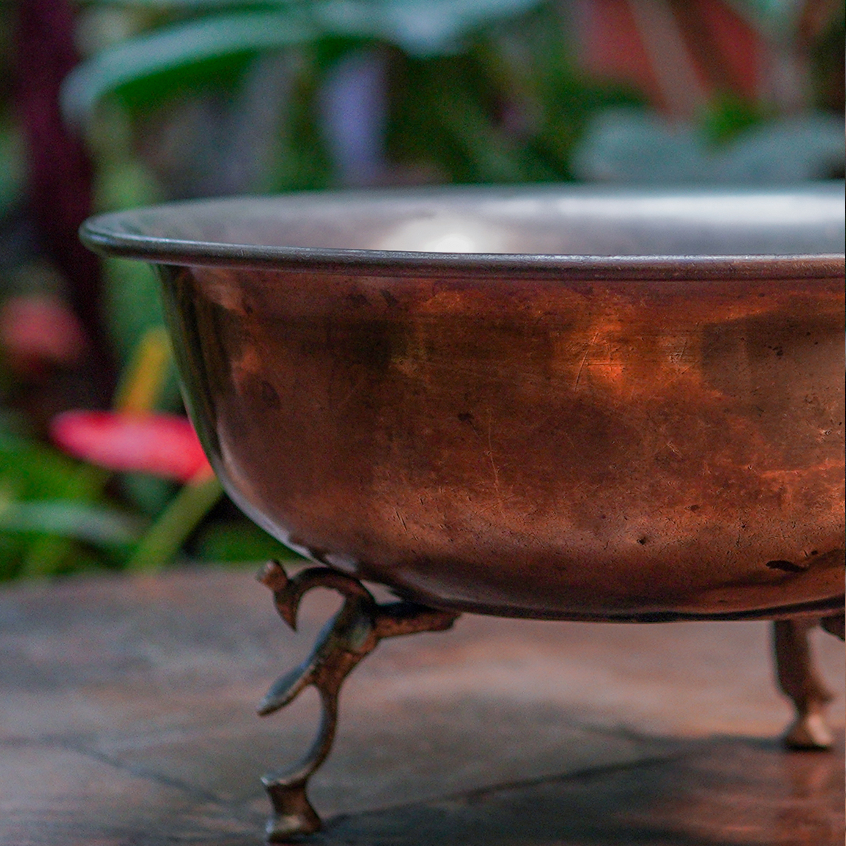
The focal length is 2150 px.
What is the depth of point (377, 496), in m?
0.571
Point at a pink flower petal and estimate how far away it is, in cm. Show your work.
Location: (133, 443)
Endpoints: (50, 426), (204, 457)
Size in pixels = √((204 − 50)² + (457 − 426)²) = 157 px
Actual size ≈ 7.6 cm
Distance = focal length × actual size ÷ size in pixels = 2150 × 7.6 ÷ 157 = 104.1 cm
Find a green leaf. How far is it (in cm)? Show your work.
Location: (176, 54)
Endpoints: (61, 89), (303, 16)
Size in pixels = √((303 − 61)² + (89 − 16)²) = 253 px
Actual size ≈ 14.9 cm
Distance = focal length × actual size ÷ size in pixels = 2150 × 14.9 ÷ 253 = 126.6 cm
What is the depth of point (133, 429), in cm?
103.9
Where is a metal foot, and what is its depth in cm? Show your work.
Location: (801, 684)
Endpoints: (789, 620), (813, 747)
Size in pixels = √((813 − 789)² + (747 − 620)²) = 129 px
Actual size ≈ 4.1 cm
Distance = focal length × actual size ÷ size in pixels = 2150 × 4.1 ÷ 129 = 68.3 cm
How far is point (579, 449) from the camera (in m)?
0.555
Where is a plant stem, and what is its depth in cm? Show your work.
Location: (174, 525)
Endpoints: (134, 571), (215, 476)
Size in pixels = √((215 − 134)² + (571 − 476)²) = 125 px
Actual size ≈ 6.8 cm
Distance = focal length × actual size ÷ size in pixels = 2150 × 6.8 ÷ 125 = 117.0 cm
